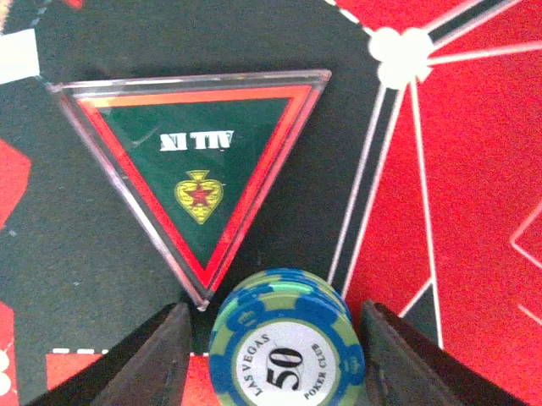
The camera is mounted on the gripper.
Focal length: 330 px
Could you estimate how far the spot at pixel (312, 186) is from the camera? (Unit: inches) 3.6
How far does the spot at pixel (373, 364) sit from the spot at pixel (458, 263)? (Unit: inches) 1.5
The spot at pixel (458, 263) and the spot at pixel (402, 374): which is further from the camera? spot at pixel (458, 263)
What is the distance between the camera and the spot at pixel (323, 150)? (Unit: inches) 3.6
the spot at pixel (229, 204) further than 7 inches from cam No
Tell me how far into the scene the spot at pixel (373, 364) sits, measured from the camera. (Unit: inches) 3.6
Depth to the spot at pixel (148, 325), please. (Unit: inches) 3.0
